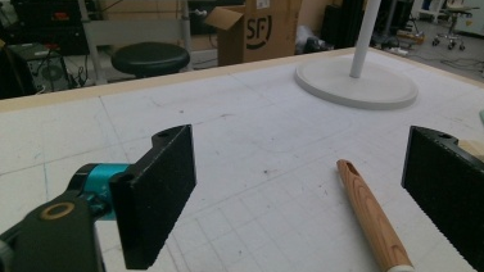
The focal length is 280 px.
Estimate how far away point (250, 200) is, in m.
0.235
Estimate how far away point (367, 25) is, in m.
0.438
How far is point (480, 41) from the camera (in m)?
3.785
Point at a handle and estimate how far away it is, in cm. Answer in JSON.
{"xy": [387, 245], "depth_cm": 18.3}
